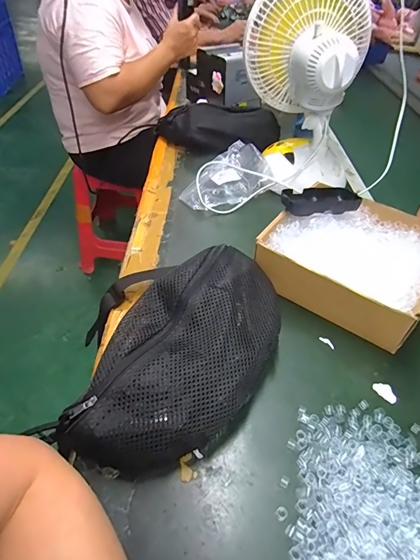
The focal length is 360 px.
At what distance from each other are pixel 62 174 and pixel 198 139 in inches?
55.87

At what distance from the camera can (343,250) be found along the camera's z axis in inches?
17.69

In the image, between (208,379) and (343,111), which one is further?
(343,111)

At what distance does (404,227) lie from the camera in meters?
0.512

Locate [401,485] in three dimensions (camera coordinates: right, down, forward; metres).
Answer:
(0.167, 0.177, 0.315)

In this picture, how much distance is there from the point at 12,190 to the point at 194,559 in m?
1.873

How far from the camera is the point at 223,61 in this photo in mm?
809

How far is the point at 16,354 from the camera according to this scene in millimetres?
1184

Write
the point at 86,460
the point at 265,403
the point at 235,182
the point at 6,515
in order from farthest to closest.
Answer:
1. the point at 235,182
2. the point at 265,403
3. the point at 86,460
4. the point at 6,515

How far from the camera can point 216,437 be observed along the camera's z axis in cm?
35.6

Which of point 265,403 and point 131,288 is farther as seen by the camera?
point 131,288

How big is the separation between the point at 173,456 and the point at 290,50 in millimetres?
602

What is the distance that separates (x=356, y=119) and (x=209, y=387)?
5.273 ft

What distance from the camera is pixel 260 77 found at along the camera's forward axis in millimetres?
600

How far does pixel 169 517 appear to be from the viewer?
1.011ft

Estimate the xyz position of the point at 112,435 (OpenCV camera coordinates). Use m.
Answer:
(-0.080, 0.128, 0.308)

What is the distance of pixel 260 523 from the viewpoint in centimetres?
30.5

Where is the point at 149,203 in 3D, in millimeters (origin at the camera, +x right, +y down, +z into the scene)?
(-104, -134, 624)

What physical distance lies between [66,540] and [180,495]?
104 millimetres

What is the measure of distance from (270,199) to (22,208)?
57.37 inches

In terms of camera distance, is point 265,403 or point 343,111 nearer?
point 265,403

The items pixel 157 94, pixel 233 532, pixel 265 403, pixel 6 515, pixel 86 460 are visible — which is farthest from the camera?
pixel 157 94

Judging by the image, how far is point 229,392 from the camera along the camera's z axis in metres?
0.332
